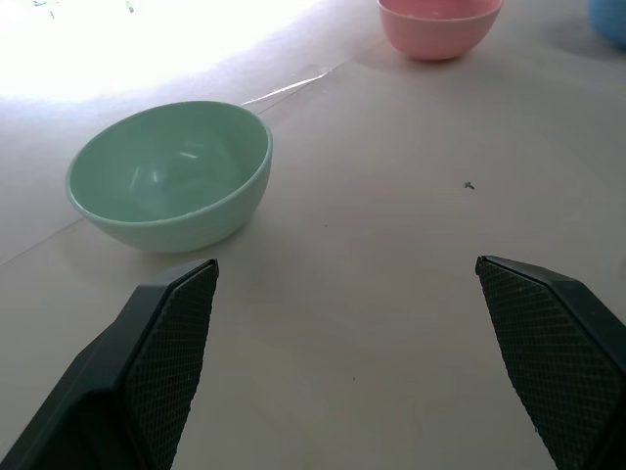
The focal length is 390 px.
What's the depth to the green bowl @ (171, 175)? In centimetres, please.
Around 28.6 cm
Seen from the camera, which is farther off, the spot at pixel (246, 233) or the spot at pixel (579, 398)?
The spot at pixel (246, 233)
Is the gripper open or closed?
The gripper is open.
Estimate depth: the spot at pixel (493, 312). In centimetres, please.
Around 9.5 cm
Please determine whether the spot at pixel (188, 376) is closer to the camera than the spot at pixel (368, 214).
Yes
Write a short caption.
Green, pink and blue dishes sit on a pale surface in front of a dark gripper.
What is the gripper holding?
The gripper isn't holding anything.
